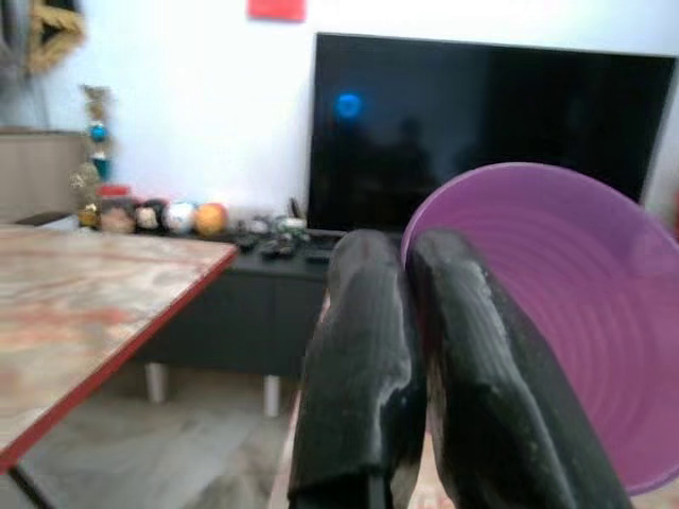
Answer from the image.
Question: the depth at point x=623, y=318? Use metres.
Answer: approximately 0.116 m

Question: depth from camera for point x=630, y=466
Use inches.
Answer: approximately 3.5 in

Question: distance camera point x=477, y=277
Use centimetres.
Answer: approximately 6.9 cm

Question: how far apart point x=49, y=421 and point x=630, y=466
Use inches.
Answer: approximately 16.9 in

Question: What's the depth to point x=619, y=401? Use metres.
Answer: approximately 0.107 m

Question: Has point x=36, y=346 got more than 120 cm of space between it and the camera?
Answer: no

